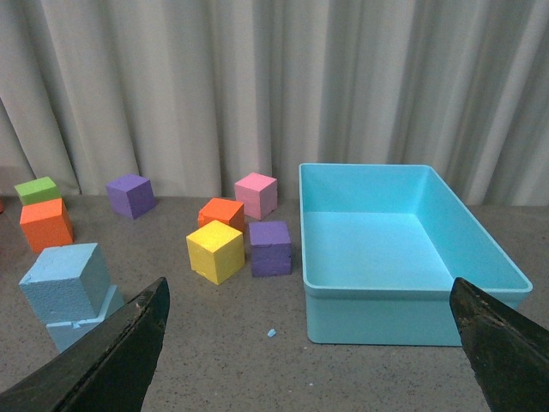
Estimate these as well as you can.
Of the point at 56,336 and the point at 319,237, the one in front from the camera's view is the point at 56,336.
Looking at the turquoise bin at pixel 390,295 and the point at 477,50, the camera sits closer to the turquoise bin at pixel 390,295.
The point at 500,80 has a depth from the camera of sixty-three centimetres.
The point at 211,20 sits sixty centimetres from the camera.
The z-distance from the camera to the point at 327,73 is sixty-two centimetres.
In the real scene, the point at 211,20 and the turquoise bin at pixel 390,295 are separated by fifty-five centimetres, point to point.
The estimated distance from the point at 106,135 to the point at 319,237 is forty-six centimetres.
